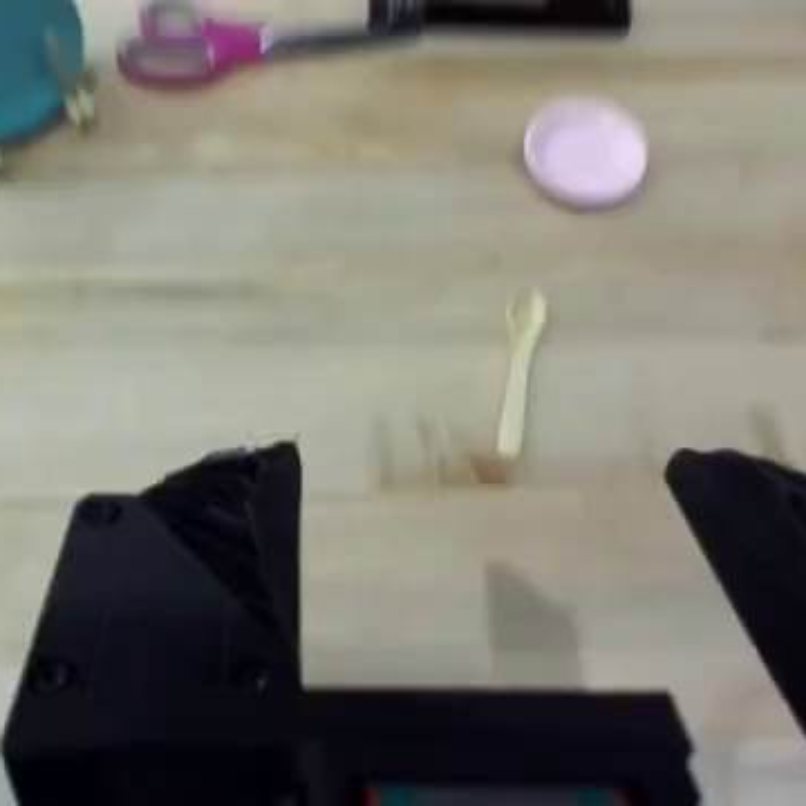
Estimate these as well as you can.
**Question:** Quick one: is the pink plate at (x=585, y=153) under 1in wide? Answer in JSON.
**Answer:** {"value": false}

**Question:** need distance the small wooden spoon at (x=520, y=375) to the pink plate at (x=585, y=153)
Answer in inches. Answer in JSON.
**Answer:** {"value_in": 6.5}

